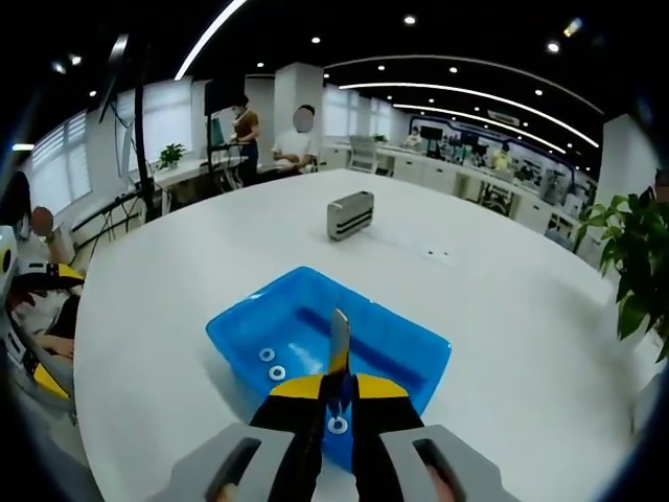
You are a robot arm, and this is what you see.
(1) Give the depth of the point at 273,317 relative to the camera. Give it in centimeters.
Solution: Its depth is about 21.5 cm.
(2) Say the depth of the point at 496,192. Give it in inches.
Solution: That's 133.9 in.
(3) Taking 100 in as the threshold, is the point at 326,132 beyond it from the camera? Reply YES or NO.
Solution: YES
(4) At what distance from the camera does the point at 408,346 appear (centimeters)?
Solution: Roughly 17.7 cm from the viewpoint.
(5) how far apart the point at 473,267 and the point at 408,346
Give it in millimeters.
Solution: It's about 260 mm.
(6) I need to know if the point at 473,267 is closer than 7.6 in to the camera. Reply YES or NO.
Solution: NO
